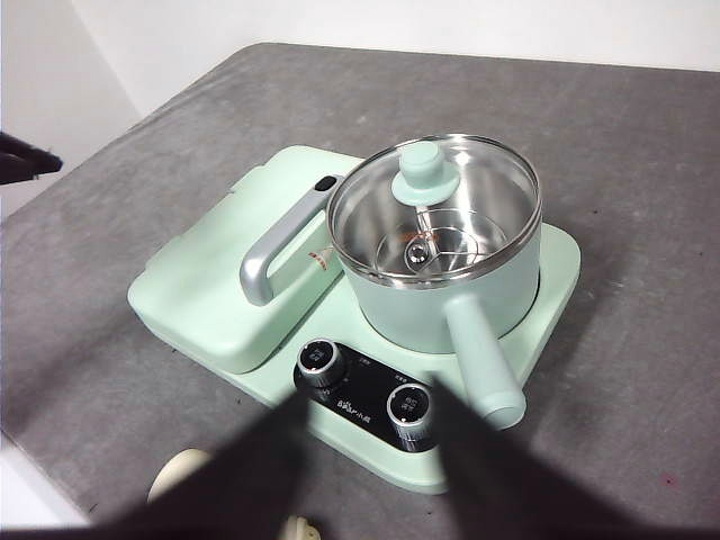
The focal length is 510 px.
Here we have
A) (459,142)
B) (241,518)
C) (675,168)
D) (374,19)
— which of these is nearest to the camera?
(241,518)

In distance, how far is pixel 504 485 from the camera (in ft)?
0.244

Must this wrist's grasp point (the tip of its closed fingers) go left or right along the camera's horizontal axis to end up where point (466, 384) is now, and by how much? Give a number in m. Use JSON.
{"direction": "right", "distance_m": 0.056}

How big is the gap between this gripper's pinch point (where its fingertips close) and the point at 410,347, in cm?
27.0

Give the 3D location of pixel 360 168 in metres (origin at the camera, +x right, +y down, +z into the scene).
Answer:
(-0.007, -0.080, 0.403)

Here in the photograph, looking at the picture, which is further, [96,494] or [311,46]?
[311,46]

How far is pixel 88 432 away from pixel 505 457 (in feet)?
1.662

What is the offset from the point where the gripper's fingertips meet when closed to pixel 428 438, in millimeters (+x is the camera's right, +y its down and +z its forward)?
(39, 85, 219)

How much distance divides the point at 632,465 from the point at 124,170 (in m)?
0.790

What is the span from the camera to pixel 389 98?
768 mm

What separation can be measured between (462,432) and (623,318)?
0.391m

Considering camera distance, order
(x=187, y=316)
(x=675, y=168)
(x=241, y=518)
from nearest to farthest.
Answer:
(x=241, y=518), (x=187, y=316), (x=675, y=168)

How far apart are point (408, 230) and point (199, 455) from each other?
231 millimetres

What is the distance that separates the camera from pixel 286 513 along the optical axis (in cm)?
9.8

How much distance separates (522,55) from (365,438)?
632 millimetres

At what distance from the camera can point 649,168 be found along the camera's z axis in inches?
21.21

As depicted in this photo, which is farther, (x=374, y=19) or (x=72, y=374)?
(x=374, y=19)

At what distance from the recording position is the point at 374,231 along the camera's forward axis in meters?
0.400

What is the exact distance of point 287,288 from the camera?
1.392 ft

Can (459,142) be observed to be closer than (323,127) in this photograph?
Yes

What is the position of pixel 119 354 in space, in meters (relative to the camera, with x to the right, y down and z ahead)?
(-0.264, 0.092, 0.540)

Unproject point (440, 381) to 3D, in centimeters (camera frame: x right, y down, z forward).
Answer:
(5.2, 8.3, 37.0)

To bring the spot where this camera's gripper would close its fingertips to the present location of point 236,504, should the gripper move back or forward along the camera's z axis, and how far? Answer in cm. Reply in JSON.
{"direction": "back", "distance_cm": 5.2}

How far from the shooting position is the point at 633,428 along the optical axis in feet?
1.209

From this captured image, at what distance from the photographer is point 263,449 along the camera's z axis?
88 mm

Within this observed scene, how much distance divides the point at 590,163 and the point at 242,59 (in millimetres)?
731

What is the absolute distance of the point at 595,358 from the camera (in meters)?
0.411
